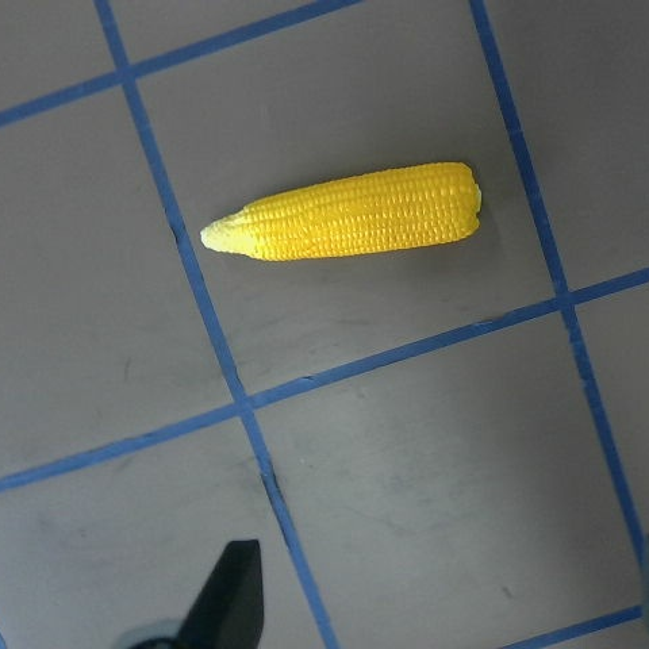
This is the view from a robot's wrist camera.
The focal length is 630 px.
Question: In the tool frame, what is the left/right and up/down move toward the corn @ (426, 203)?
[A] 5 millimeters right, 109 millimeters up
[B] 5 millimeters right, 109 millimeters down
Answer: A

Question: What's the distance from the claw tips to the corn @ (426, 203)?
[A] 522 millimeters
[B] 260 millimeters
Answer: B

